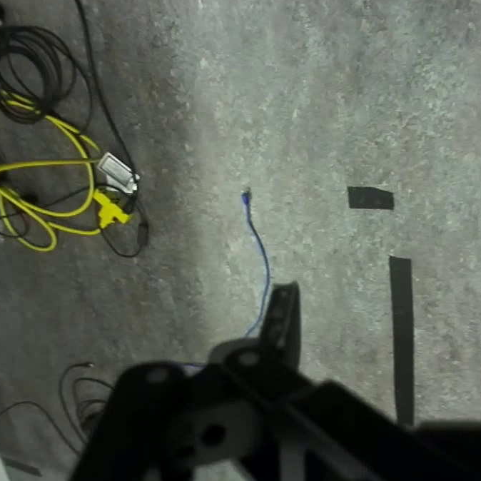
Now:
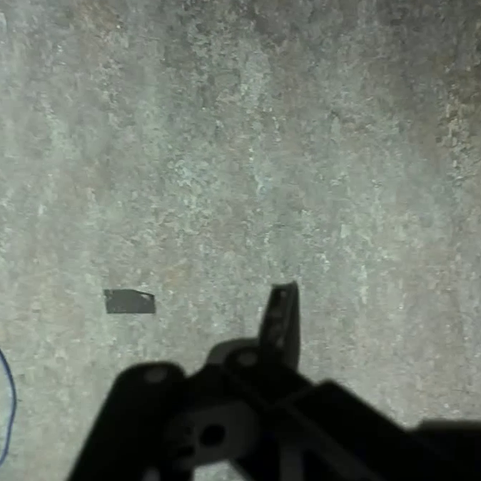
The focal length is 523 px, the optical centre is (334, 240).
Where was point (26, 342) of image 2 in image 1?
[279, 230]
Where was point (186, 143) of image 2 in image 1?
[435, 47]
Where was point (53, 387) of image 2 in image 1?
[299, 269]
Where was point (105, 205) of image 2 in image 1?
[353, 108]
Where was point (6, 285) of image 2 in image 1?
[264, 180]
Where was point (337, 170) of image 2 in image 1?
out of view
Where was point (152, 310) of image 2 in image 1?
[390, 207]
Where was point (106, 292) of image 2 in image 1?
[350, 189]
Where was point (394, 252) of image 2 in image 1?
out of view
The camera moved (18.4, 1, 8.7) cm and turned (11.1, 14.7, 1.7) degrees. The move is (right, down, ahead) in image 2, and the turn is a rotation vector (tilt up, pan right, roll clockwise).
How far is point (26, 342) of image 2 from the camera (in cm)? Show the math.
Same point in image 1: (279, 230)
Lens distortion: small
Corrected for the turn = (279, 230) rotated by (-11.1, -14.7, -1.7) degrees = (135, 339)
Shift in x = 135 - 26 = 109 px
Pixels from centre = 135 - 334 = -199 px
Depth = (focal length * move right - pixels from centre * move ahead) / shift = (523 * 18.4 - (-199) * 8.7) / 109 = (9623.2 - (-1731.3)) / 109 = 11354.5 / 109 = 104.2 cm
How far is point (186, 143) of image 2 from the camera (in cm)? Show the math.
Same point in image 1: (435, 47)
Lens distortion: small
Corrected for the turn = (435, 47) rotated by (-11.1, -14.7, -1.7) degrees = (294, 157)
Shift in x = 294 - 186 = 108 px
Pixels from centre = 294 - 334 = -40 px
Depth = (focal length * move right - pixels from centre * move ahead) / shift = (523 * 18.4 - (-40) * 8.7) / 108 = (9623.2 - (-348)) / 108 = 9971.2 / 108 = 92.3 cm
